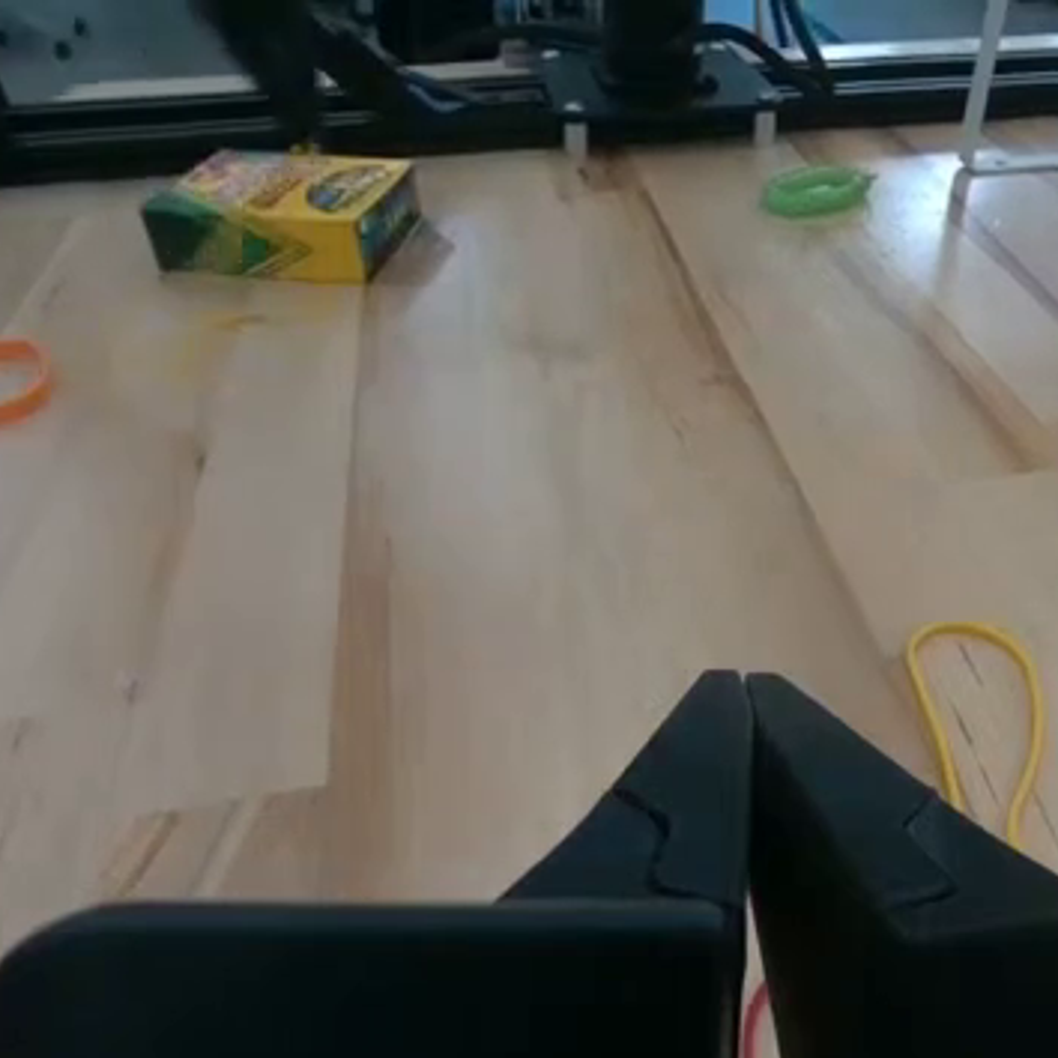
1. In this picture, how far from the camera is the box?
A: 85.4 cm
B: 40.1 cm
B
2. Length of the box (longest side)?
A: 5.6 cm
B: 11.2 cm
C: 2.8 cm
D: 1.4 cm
B
